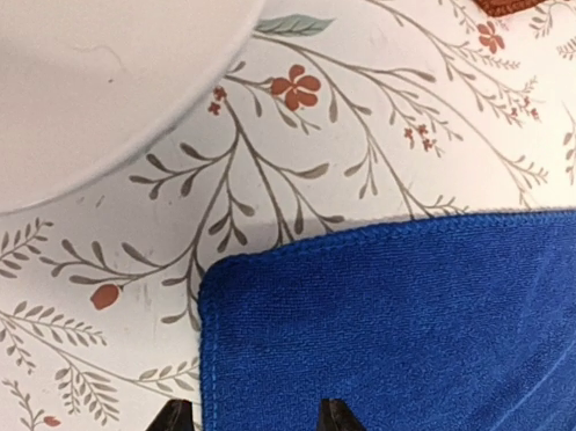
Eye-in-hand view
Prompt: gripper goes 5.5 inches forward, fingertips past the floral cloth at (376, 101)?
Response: Yes

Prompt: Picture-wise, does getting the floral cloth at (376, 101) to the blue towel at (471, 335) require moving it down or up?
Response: Down

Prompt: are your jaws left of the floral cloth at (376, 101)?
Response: Yes

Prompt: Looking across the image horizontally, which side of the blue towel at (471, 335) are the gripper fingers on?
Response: Left

